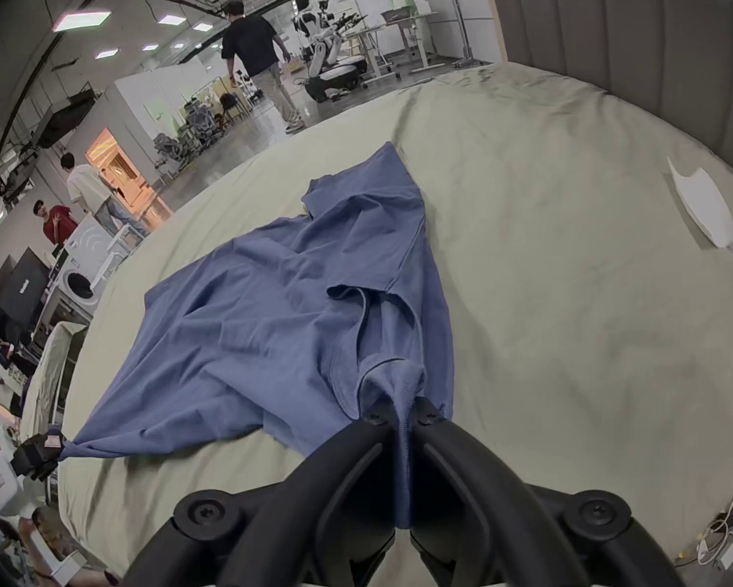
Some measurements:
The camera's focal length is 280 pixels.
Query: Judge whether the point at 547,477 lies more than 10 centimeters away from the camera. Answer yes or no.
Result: Yes
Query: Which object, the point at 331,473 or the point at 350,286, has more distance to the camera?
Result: The point at 350,286
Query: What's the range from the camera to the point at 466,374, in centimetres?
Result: ~20.5 centimeters
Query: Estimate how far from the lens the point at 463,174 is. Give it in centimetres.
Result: ~35.0 centimeters
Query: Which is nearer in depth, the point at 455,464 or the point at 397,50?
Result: The point at 455,464
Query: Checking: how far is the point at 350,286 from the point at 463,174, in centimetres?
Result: ~23.9 centimeters
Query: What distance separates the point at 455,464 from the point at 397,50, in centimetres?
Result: ~564.8 centimeters
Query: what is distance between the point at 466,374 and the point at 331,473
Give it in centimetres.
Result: ~16.9 centimeters
